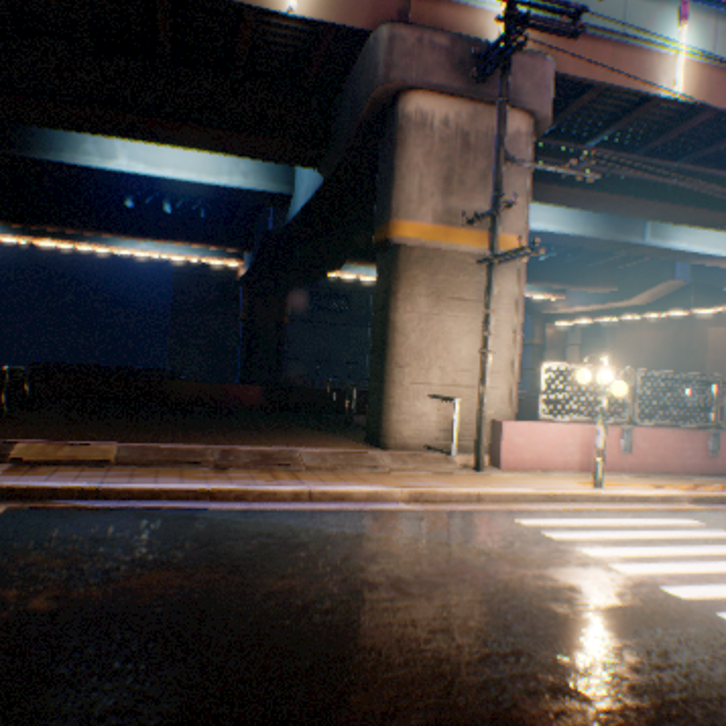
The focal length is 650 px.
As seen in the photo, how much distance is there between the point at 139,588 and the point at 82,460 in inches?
223

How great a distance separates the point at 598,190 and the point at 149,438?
50.0 feet

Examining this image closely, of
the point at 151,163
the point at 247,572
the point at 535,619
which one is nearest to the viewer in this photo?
the point at 535,619

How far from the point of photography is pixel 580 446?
13.6 meters

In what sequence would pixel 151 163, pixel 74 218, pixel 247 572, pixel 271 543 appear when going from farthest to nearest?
pixel 74 218 > pixel 151 163 > pixel 271 543 > pixel 247 572

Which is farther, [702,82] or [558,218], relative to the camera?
[558,218]

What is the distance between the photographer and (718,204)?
2159 cm

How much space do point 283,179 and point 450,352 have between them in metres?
11.5

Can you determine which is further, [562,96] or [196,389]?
[196,389]

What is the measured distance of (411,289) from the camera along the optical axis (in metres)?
14.1

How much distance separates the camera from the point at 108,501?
897cm

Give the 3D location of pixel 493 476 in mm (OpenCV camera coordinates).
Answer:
(2458, 2158, 12298)

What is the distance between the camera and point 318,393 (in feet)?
75.5

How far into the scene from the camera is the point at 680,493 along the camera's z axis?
11833mm

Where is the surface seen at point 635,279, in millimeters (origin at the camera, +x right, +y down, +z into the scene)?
(15967, -4888, 38313)

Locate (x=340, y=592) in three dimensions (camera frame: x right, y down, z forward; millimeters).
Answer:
(-210, 2119, 5964)

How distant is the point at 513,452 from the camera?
13.2 meters

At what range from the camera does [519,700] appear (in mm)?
4164

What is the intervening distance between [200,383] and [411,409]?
1012cm

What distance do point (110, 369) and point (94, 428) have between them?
29087mm

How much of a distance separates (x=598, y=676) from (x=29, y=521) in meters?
6.46

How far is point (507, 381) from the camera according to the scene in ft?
48.8

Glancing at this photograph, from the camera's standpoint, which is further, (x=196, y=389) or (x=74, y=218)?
(x=74, y=218)
